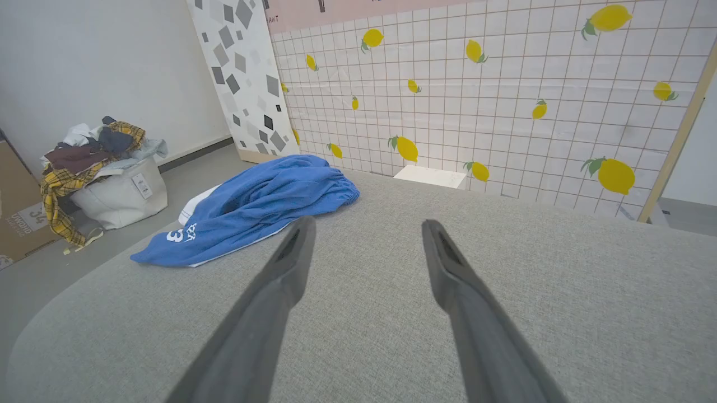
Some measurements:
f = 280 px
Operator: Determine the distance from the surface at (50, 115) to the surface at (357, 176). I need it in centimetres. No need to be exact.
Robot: 173cm
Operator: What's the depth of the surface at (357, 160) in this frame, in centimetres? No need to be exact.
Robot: 115cm
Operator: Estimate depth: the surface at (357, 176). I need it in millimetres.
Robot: 511mm
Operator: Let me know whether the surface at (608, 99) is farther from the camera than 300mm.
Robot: yes
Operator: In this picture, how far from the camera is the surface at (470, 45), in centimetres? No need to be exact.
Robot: 72cm
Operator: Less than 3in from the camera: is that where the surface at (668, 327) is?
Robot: no
